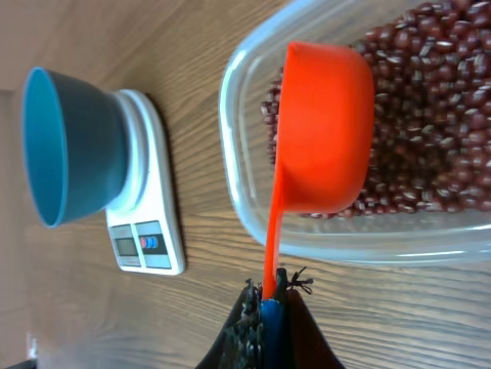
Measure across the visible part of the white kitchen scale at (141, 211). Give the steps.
Real span: about 21.0 cm
Opposite edges: (123, 90), (150, 273)
Span in the image = sqrt((150 - 123)^2 + (273 - 90)^2) = 185 px
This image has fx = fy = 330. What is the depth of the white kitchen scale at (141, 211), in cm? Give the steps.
Depth = focal length * real span / span in the image = 330 * 21.0 / 185 = 37.5 cm
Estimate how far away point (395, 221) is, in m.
0.173
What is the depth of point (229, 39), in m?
0.291
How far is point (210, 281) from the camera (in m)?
0.335
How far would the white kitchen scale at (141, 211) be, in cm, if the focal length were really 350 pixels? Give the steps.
Depth = focal length * real span / span in the image = 350 * 21.0 / 185 = 39.7 cm
